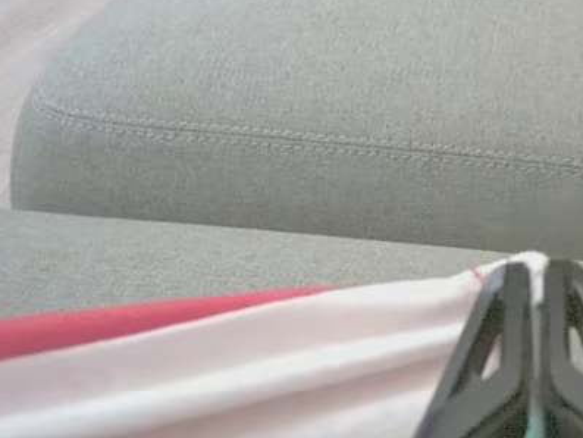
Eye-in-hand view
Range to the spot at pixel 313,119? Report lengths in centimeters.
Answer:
47.2 centimeters
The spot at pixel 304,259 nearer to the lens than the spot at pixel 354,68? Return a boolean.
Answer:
true
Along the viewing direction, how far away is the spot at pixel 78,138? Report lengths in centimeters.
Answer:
51.7 centimeters
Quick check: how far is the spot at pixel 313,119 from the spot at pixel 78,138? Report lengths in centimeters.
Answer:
14.9 centimeters
